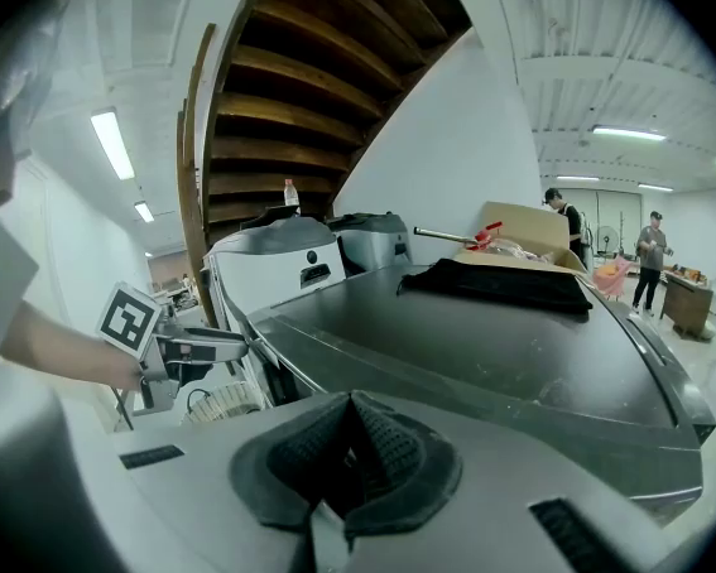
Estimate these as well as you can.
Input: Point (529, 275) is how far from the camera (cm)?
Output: From the lens, point (529, 275) is about 33.3 centimeters away.
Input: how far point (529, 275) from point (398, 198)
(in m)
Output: The distance of point (529, 275) from point (398, 198) is about 1.347 meters.
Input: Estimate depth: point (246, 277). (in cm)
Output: The depth of point (246, 277) is 59.9 centimeters.
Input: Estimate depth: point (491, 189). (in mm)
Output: From the lens, point (491, 189) is about 1059 millimeters away.
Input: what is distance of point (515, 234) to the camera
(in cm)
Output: Point (515, 234) sits 96.0 centimeters from the camera.
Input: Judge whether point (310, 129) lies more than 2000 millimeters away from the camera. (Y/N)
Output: N
